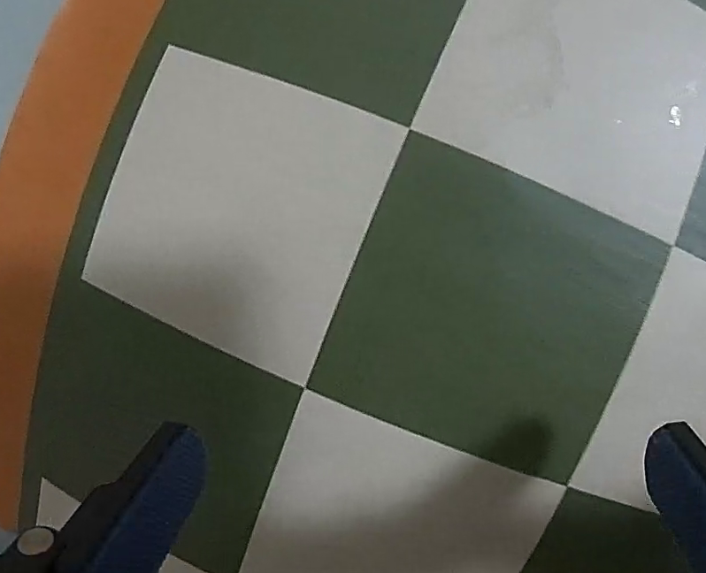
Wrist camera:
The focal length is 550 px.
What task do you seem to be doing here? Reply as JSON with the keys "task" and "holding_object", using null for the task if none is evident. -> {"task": null, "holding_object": false}
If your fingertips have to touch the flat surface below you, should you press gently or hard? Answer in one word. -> Gently
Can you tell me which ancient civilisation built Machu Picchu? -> The Inca
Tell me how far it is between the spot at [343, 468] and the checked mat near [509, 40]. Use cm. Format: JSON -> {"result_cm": 12.4}
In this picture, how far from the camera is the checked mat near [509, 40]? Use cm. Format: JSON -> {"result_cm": 13.1}
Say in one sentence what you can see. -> My two open gripper fingers are over a flat surface with large green and off-white checks and an orange border on the left, with soft shadows falling across it.
